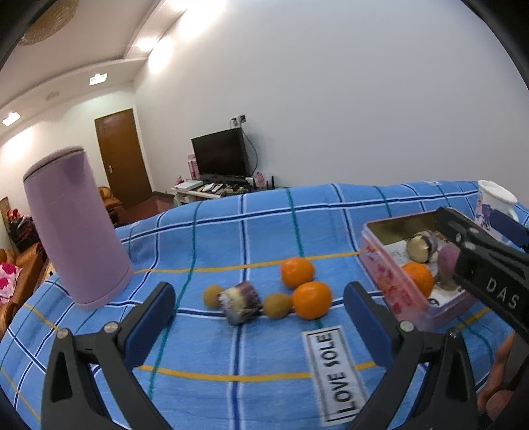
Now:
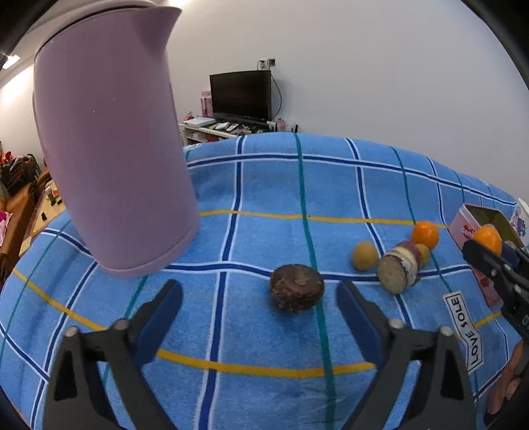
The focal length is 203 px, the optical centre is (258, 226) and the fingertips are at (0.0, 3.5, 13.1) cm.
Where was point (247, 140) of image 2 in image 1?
[163, 216]
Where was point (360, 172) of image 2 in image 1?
[244, 224]
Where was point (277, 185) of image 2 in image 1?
[180, 248]
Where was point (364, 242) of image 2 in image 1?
[213, 286]
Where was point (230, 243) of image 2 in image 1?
[137, 289]
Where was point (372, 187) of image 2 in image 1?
[255, 235]
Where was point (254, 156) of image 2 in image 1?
[165, 228]
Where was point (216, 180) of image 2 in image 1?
[145, 248]
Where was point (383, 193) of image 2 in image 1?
[267, 238]
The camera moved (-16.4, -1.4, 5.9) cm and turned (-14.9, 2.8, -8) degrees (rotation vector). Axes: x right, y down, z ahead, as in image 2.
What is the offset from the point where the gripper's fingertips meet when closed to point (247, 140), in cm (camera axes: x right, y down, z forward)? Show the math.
In image 1: (163, 216)
Lens distortion: too large to triangulate
Estimated depth: about 25.4 cm
Right of the camera: about -1.5 cm
Down from the camera: about -11.5 cm
Offset = (right, down, depth) - fingertips = (-1.5, -11.5, 25.4) - (0.0, 3.5, 13.1) = (-1.5, -15.0, 12.3) cm
Would closing now pinch that exact spot? no
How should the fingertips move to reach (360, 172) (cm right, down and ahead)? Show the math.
In image 1: (244, 224)
Lens distortion: too large to triangulate
Estimated depth: about 23.4 cm
Right of the camera: about 13.4 cm
Down from the camera: about -7.1 cm
Offset = (right, down, depth) - fingertips = (13.4, -7.1, 23.4) - (0.0, 3.5, 13.1) = (13.4, -10.6, 10.3) cm
Would closing now pinch that exact spot? no
